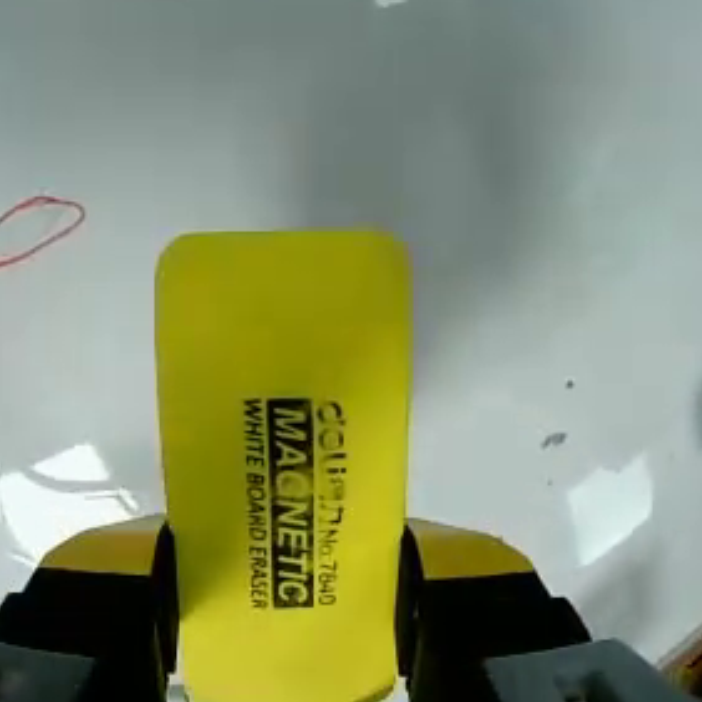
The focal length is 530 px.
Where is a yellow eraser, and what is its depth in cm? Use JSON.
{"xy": [282, 324], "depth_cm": 9.2}
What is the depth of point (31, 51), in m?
0.20
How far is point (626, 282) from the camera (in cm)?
22.5
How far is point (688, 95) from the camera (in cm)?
22.8
